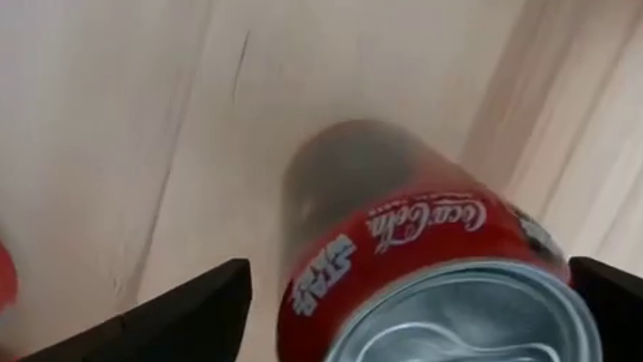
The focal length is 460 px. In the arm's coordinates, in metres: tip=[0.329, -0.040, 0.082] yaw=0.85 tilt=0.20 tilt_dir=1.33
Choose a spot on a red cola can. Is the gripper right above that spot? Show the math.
Red cola can: at (445, 334)
Spot straight below the gripper: (416, 272)
Error right in the picture ≈ -0.001 m
Error up in the picture ≈ 0.000 m
Picture right, in the arm's axes = (cos(yaw), sin(yaw)) = (cos(0.85), sin(0.85)) = (0.660, 0.751)
Picture up, in the arm's axes = (-sin(yaw), cos(yaw)) = (-0.751, 0.660)
Move = error right × picture right + error up × picture up = -0.001 × (0.660, 0.751) + 0.000 × (-0.751, 0.660) = (-0.001, -0.001) m
New position = tip + move = (0.329, -0.040) + (-0.001, -0.001) = (0.328, -0.041) m
Length of the move = √((-0.001)² + (-0.001)²) = 0.001 m
Lined up (within 0.02 m)? 0.001 < 0.02, so yes
